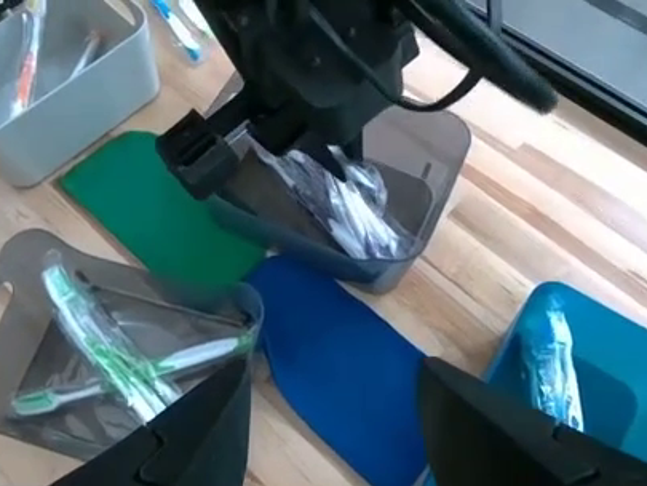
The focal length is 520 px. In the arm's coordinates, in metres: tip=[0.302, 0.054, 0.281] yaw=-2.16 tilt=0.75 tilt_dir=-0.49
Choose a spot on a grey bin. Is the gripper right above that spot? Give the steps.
Grey bin: pixel (416, 143)
Spot straight below the gripper: (342, 464)
Gap right in the picture ≈ 0.071 m
Gap up in the picture ≈ 0.257 m
Picture right, in the arm's axes = (cos(yaw), sin(yaw)) = (cos(-2.16), sin(-2.16)) = (-0.556, -0.831)
Picture up, in the arm's axes = (-sin(yaw), cos(yaw)) = (0.831, -0.556)
Move = gap right * picture right + gap up * picture up = 0.071 * (-0.556, -0.831) + 0.257 * (0.831, -0.556) = (0.174, -0.202) m
New position = tip + move = (0.302, 0.054) + (0.174, -0.202) = (0.476, -0.148) m
Distance to move = sqrt(0.174^2 + (-0.202)^2) = 0.267 m
Lined up (within 0.02 m)? 0.267 >= 0.02, so no
